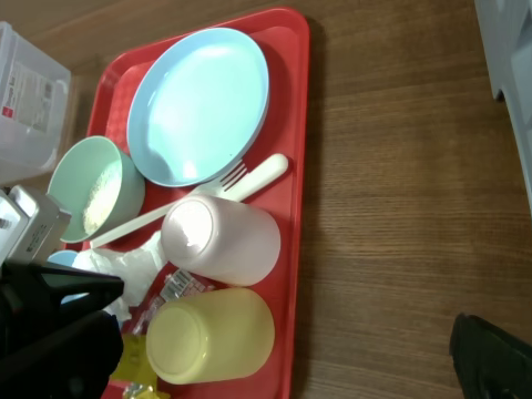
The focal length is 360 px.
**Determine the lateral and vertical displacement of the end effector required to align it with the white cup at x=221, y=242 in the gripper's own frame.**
Left: 47 mm and down: 63 mm.

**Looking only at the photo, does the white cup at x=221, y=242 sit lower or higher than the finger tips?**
Higher.

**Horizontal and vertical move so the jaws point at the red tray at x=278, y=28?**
Left: 10 mm and up: 78 mm.

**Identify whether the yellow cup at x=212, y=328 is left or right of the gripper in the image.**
Left.

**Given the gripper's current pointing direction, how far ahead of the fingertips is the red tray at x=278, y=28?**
357 mm.

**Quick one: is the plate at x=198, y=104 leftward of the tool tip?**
Yes.

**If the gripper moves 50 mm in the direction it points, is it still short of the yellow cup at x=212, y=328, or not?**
Yes.

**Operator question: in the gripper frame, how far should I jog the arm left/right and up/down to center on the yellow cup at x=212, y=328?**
Left: 50 mm and down: 109 mm.

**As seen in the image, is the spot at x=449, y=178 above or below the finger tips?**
Above.

